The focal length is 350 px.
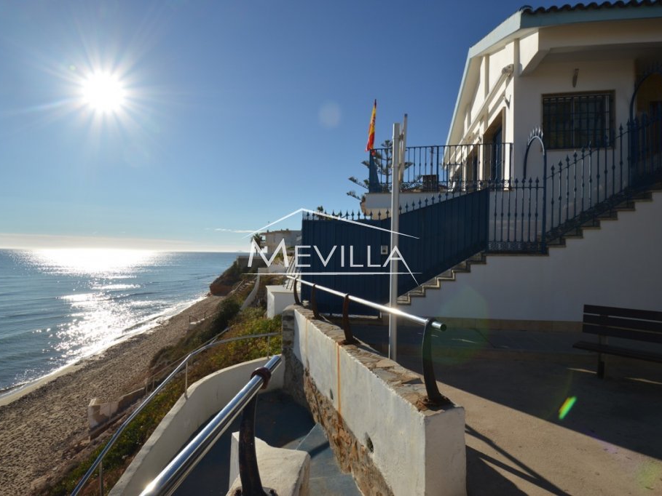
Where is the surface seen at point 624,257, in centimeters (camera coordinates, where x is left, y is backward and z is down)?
(-566, -684, 19)

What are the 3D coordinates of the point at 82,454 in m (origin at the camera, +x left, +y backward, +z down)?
(8.15, -11.66, 6.78)

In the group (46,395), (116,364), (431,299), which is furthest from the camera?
(116,364)

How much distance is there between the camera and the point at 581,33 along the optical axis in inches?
328

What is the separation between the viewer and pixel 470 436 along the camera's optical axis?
11.1 ft

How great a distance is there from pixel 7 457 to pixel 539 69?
22.7 m

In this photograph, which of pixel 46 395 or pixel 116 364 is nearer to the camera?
pixel 46 395

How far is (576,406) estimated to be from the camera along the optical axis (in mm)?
3902

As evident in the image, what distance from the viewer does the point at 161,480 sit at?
125 centimetres

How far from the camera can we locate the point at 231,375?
24.9 ft

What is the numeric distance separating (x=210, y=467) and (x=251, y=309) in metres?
11.7

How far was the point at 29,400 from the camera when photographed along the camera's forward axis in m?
19.4

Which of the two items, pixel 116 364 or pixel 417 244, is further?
pixel 116 364

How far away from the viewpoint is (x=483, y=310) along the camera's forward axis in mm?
7279

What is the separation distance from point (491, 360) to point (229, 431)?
4716 mm

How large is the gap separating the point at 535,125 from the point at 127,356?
2912 centimetres

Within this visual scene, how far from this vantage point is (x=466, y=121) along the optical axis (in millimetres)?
16240

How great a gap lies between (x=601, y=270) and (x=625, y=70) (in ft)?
18.9

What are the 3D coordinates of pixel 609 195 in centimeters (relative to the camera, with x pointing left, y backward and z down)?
(-675, -860, -128)

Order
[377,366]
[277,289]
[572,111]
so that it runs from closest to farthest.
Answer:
[377,366] → [572,111] → [277,289]

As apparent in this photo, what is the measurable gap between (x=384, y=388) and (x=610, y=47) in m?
10.2

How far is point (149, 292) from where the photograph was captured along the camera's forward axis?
69128 millimetres

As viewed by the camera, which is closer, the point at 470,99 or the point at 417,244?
the point at 417,244
